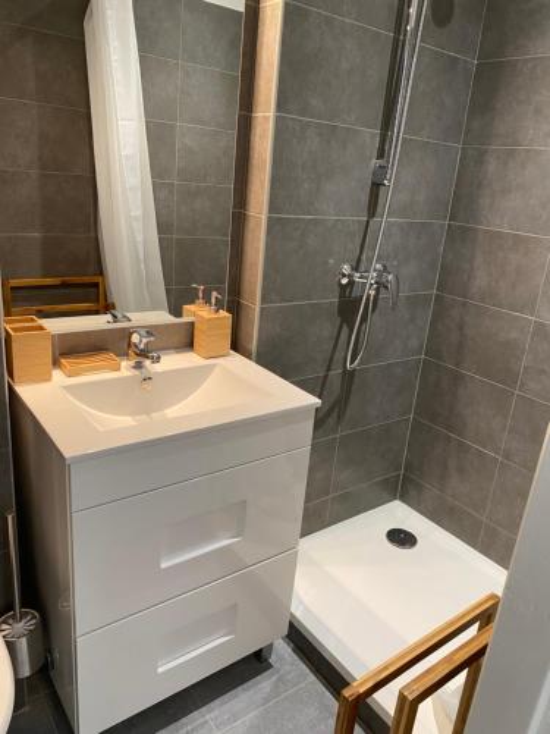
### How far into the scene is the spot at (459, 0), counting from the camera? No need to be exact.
around 2.0 m

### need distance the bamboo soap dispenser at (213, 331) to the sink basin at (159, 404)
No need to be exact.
around 0.2 m

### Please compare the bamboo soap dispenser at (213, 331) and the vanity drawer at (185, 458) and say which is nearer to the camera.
the vanity drawer

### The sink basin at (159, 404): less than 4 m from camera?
yes

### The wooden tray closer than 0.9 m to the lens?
no

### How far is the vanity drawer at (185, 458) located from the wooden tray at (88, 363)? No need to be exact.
around 0.4 m

